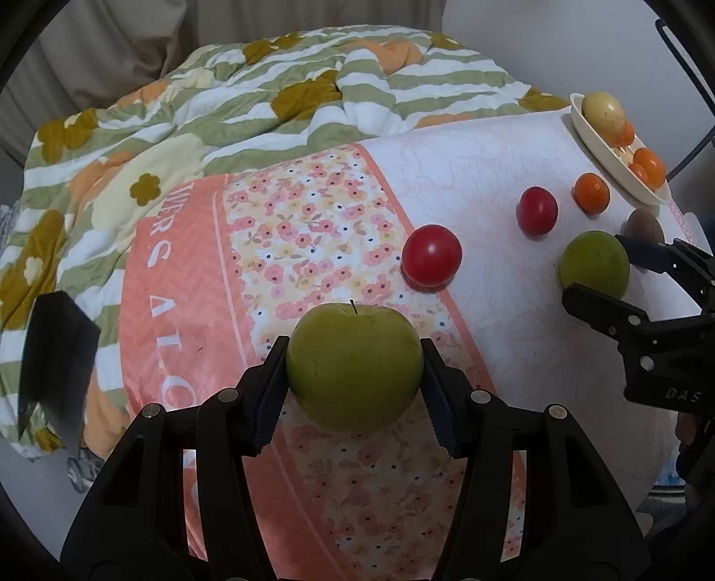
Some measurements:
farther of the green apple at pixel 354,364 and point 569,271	point 569,271
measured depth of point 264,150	45 cm
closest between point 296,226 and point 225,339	point 225,339
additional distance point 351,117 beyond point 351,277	27 cm
